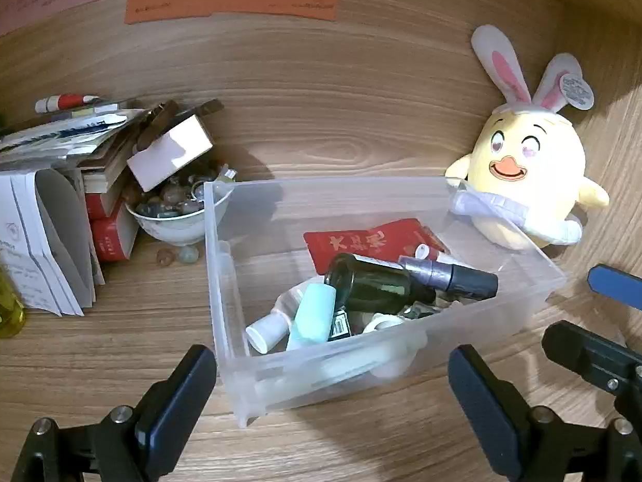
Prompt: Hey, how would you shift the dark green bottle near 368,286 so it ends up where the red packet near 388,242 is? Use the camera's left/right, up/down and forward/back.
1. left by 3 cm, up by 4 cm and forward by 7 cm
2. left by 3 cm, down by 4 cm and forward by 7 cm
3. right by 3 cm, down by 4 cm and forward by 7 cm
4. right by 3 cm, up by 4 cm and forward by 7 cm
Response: 4. right by 3 cm, up by 4 cm and forward by 7 cm

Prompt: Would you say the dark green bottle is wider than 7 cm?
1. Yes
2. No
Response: 2. No

